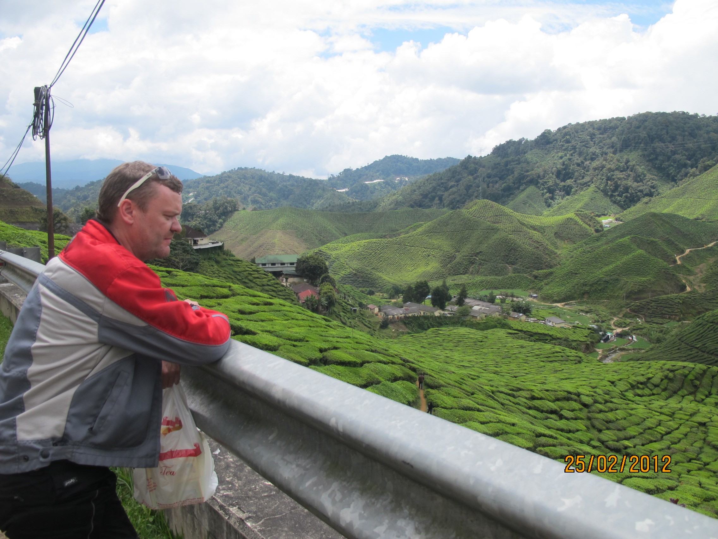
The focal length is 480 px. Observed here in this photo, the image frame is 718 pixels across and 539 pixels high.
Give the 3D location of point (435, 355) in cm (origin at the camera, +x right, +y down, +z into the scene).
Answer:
(360, 403, 2225)

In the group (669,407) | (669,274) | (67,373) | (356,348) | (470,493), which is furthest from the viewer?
(669,274)

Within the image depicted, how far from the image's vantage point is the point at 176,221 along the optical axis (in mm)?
2010

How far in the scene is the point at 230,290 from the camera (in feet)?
28.8

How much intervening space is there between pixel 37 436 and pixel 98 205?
2.80 feet

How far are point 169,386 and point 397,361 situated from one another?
24.6 ft

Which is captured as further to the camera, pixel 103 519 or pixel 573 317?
pixel 573 317

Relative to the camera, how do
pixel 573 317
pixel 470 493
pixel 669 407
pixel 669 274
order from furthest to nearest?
pixel 669 274
pixel 573 317
pixel 669 407
pixel 470 493

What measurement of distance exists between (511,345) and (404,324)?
12.0m

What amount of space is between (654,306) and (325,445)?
214 ft

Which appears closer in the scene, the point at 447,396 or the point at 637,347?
the point at 447,396

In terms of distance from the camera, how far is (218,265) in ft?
93.8

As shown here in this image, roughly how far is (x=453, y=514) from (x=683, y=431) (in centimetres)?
2303

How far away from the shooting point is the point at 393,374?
7.83 metres

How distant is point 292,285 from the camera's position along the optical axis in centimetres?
3941

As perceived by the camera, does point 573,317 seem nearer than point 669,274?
Yes

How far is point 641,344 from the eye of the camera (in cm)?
4475

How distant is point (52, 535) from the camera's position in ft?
5.50

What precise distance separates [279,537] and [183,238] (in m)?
30.2

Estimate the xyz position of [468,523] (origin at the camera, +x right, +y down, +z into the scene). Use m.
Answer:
(0.27, 0.62, 1.16)

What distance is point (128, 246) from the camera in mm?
1911

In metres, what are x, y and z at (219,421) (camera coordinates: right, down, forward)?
(-0.59, 0.64, 2.00)

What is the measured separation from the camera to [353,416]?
138cm
